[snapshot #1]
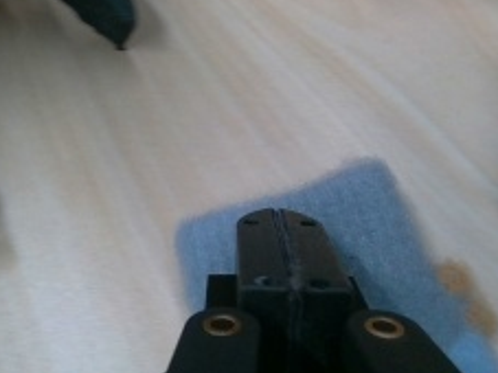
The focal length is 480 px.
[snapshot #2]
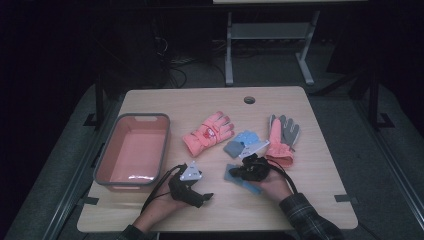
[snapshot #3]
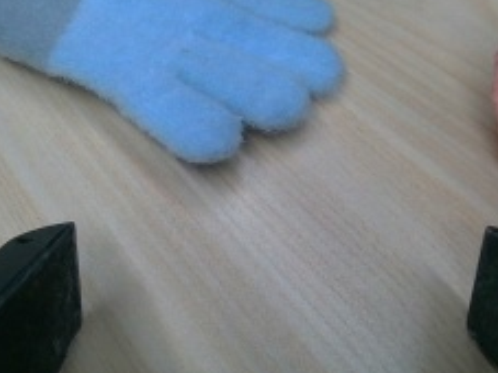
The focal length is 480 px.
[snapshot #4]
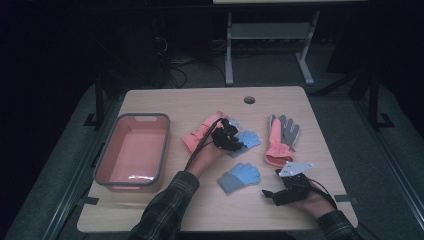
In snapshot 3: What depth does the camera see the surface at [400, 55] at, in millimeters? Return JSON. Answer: {"value_mm": 143}
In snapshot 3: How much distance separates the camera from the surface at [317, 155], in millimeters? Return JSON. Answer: {"value_mm": 123}
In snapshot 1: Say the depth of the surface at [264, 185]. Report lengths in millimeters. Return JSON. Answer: {"value_mm": 138}
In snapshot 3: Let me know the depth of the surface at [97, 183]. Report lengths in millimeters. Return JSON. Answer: {"value_mm": 117}
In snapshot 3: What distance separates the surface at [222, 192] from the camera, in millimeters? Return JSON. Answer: {"value_mm": 117}
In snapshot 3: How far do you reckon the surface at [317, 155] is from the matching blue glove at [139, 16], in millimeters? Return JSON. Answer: {"value_mm": 62}
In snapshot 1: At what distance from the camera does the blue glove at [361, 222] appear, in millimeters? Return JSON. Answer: {"value_mm": 107}
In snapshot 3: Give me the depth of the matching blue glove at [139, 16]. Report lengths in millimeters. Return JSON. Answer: {"value_mm": 133}
